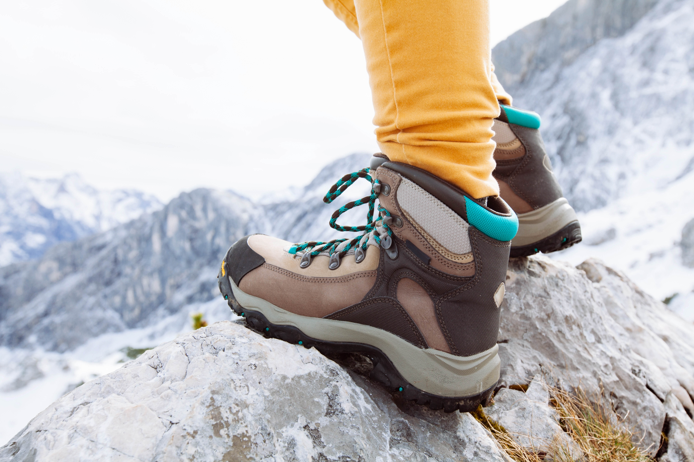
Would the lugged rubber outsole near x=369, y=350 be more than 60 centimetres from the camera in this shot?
no
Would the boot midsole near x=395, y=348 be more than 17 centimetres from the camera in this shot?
yes
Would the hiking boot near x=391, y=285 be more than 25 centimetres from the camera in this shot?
yes
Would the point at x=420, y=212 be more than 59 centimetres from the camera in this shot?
no
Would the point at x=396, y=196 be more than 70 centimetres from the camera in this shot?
no
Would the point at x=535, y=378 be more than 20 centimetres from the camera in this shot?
yes
